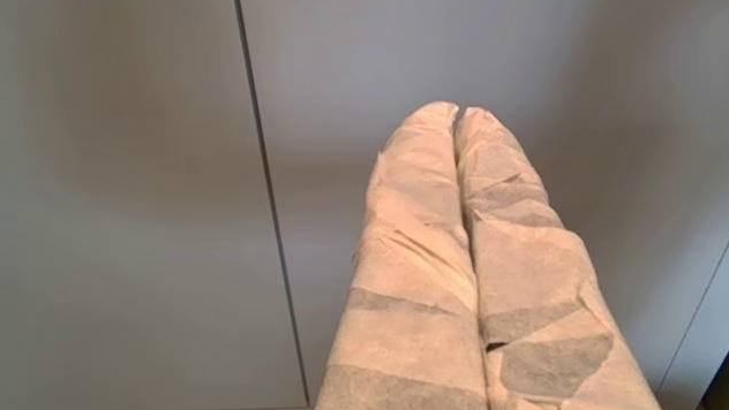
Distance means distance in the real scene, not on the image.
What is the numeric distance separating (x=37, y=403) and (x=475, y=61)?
2.209 ft

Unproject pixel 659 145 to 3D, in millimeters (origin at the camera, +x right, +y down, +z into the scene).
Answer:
(257, -52, 643)

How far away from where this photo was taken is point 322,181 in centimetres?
65.4

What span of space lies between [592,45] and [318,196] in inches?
10.41

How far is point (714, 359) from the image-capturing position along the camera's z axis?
927mm

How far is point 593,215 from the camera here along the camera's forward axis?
0.708 m

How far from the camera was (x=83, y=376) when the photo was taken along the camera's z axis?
0.862 metres

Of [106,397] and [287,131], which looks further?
[106,397]

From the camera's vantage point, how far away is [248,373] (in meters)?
0.884

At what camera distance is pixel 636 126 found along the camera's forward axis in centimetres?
62.5

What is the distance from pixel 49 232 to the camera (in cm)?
67.9

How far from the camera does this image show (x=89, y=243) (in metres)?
0.693

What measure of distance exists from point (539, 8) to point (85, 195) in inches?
15.94

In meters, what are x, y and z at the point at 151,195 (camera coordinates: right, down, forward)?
(-0.184, -0.009, 0.653)

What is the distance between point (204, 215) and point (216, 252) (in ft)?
0.168

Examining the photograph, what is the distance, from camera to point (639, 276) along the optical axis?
78.8 cm

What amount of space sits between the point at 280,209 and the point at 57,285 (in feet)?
0.796

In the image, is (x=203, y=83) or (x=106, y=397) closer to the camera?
(x=203, y=83)

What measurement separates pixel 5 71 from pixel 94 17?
0.280 feet

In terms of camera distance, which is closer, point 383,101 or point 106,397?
point 383,101

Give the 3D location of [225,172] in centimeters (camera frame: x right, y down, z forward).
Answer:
(-11.7, -2.8, 63.7)
